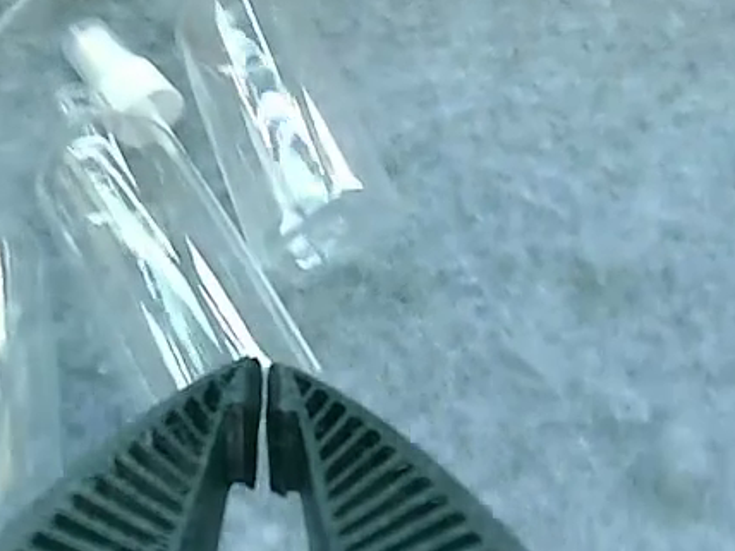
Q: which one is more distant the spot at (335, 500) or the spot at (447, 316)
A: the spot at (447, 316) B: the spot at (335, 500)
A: A
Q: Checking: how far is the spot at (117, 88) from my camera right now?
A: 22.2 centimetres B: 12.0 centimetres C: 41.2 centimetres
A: A
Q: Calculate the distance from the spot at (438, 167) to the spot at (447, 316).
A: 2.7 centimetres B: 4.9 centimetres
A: B
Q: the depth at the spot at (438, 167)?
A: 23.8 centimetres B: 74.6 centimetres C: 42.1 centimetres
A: A
